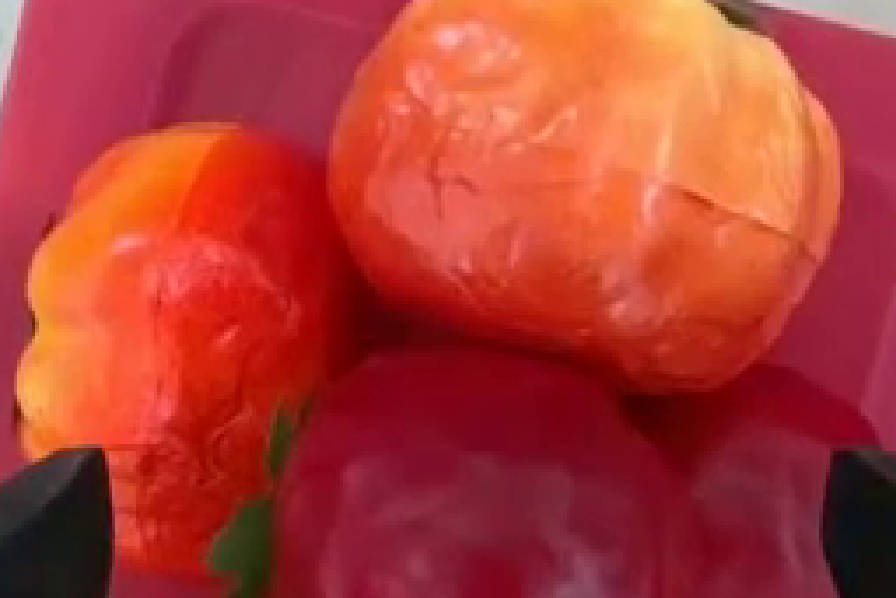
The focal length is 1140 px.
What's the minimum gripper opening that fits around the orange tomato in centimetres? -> 7.2 centimetres
